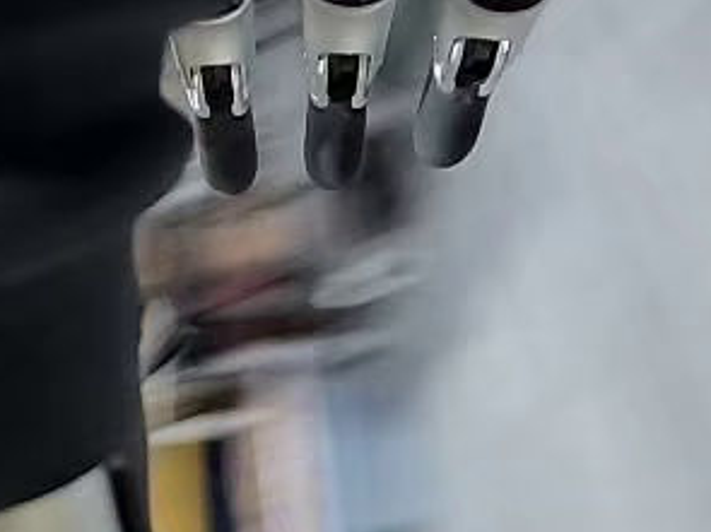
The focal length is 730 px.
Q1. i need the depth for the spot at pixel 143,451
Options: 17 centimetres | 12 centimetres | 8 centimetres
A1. 8 centimetres

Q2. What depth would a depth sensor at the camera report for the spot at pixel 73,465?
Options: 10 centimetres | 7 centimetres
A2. 7 centimetres

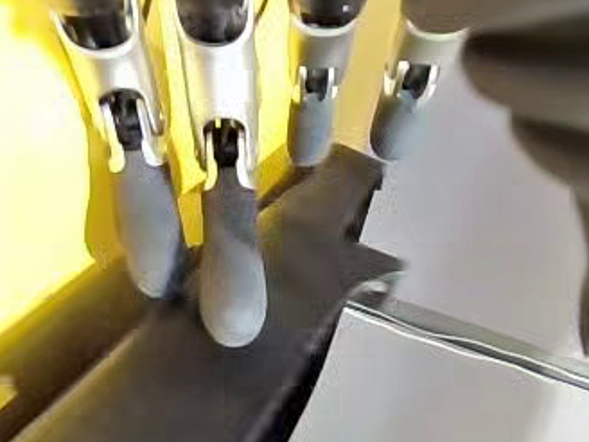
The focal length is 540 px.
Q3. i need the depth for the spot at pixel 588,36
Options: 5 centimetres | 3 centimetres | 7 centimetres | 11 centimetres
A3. 5 centimetres

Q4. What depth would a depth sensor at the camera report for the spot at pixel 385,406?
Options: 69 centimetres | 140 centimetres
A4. 69 centimetres

